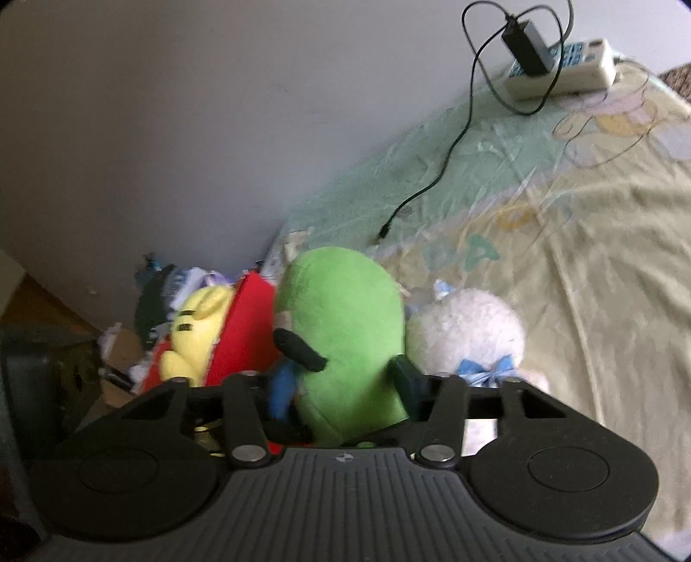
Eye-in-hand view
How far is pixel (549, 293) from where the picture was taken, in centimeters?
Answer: Pixel (549, 293) sits about 19.7 cm away.
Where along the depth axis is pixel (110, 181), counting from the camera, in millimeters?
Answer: I'd estimate 768 mm.
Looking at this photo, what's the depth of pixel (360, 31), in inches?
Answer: The depth is 16.1 in.
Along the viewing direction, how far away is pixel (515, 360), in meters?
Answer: About 0.162 m.
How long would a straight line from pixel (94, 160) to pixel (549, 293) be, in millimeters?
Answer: It comes to 1109 mm.
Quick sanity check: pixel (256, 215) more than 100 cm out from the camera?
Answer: no
